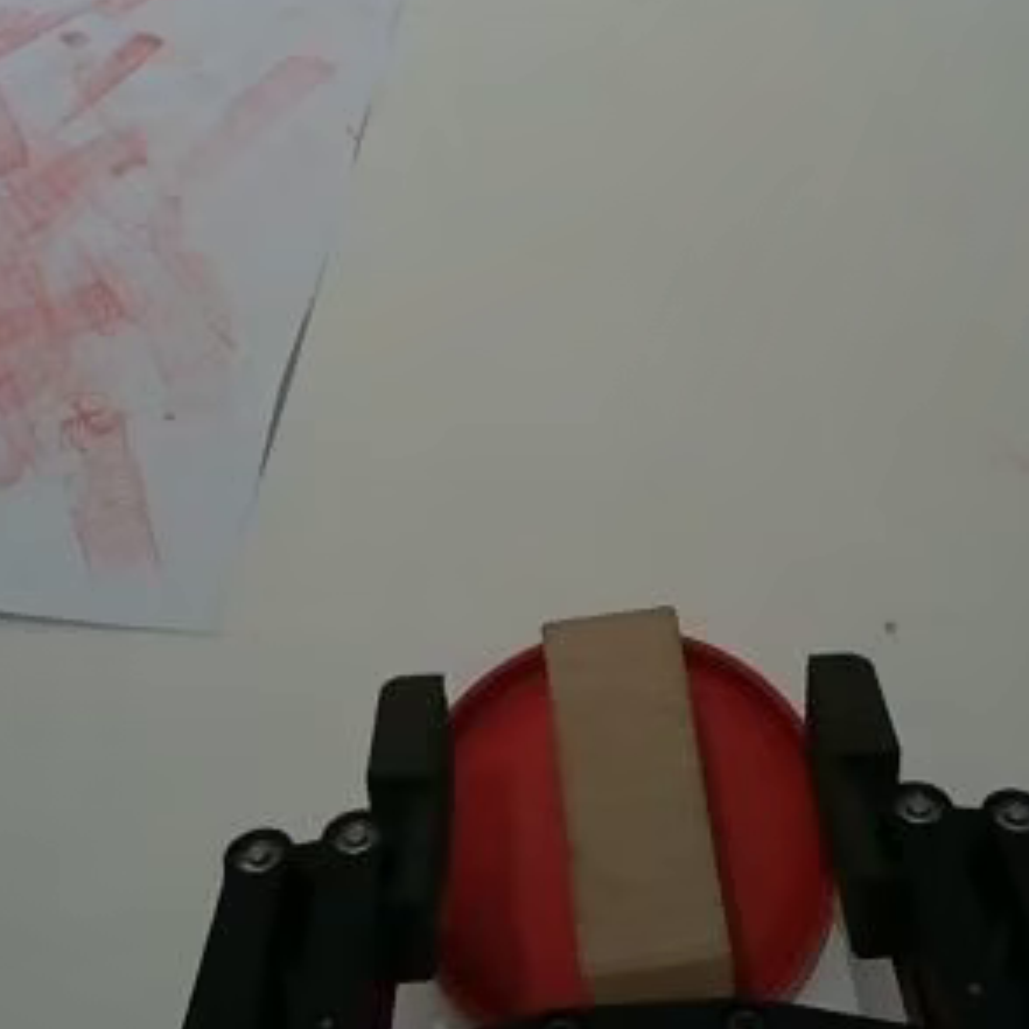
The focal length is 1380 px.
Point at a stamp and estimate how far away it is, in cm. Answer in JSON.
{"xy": [645, 803], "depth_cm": 15.8}
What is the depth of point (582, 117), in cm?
29.2
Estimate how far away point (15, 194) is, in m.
0.294
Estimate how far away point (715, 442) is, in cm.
24.9
